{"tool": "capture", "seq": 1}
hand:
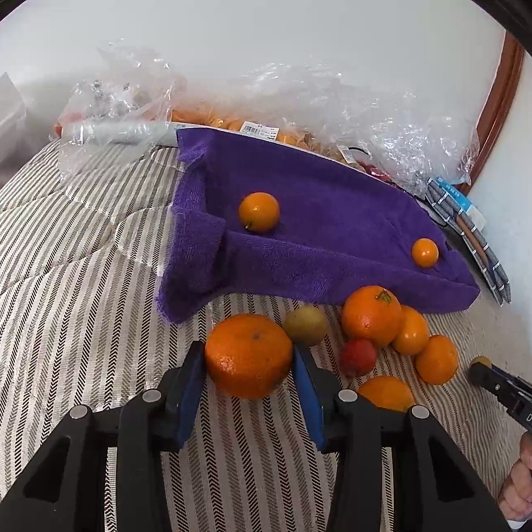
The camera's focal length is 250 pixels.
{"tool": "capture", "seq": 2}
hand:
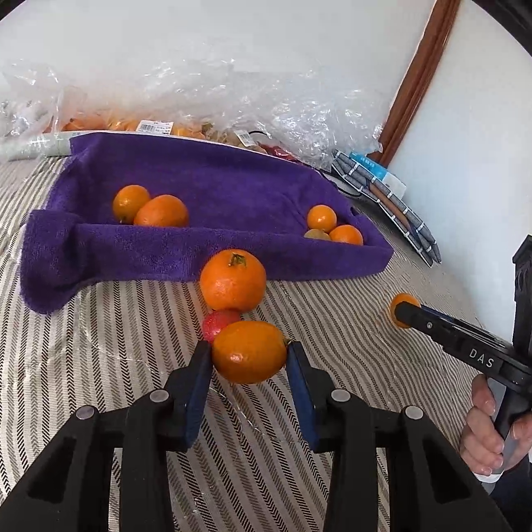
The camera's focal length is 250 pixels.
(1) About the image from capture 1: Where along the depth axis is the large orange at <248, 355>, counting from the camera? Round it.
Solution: Approx. 10 cm
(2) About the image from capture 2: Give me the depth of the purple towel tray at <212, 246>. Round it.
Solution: Approx. 16 cm
